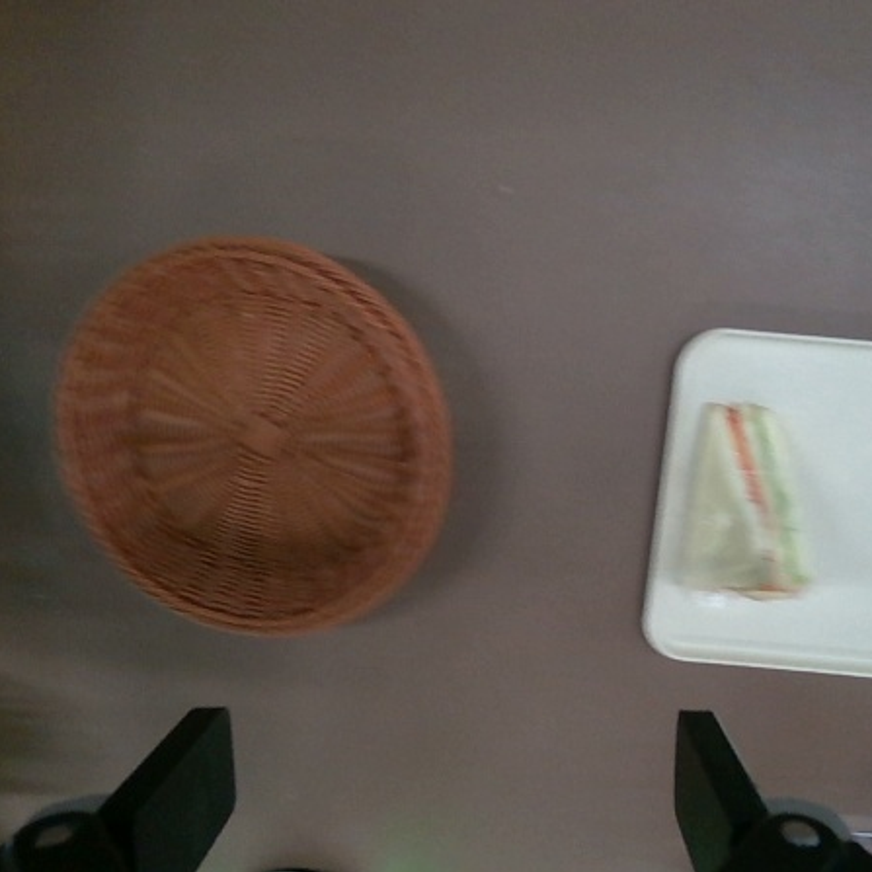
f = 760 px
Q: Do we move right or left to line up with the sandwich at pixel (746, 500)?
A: It's right for the sandwich at pixel (746, 500).
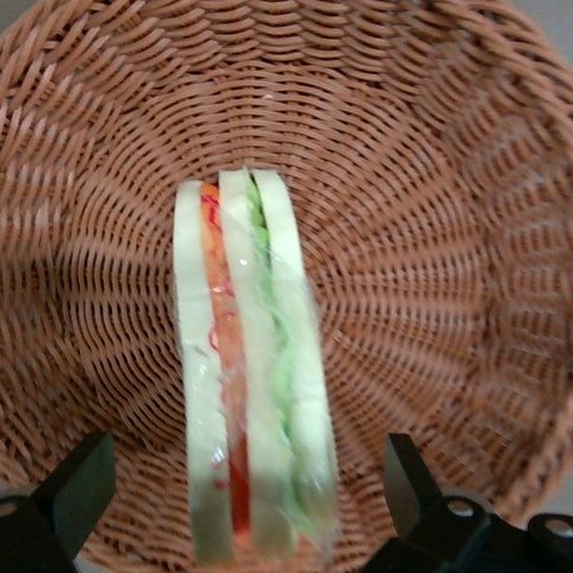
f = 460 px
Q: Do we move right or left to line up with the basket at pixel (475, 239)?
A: It's right for the basket at pixel (475, 239).
